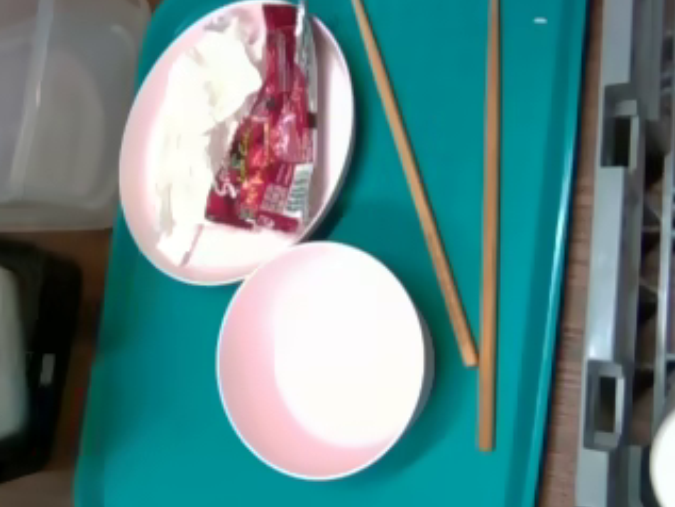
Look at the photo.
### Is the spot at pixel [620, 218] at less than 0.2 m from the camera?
No

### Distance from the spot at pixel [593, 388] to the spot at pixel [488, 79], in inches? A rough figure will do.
8 in

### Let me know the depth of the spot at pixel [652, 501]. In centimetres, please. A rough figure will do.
25 cm

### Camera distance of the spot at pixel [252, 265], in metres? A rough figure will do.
0.43 m

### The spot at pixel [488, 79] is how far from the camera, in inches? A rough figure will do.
15 in

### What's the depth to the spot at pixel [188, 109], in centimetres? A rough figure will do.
46 cm

